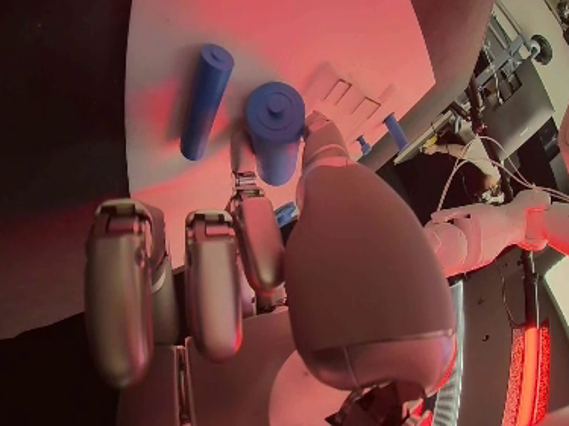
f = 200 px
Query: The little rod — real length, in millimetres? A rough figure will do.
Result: 49
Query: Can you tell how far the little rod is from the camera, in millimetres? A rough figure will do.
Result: 77
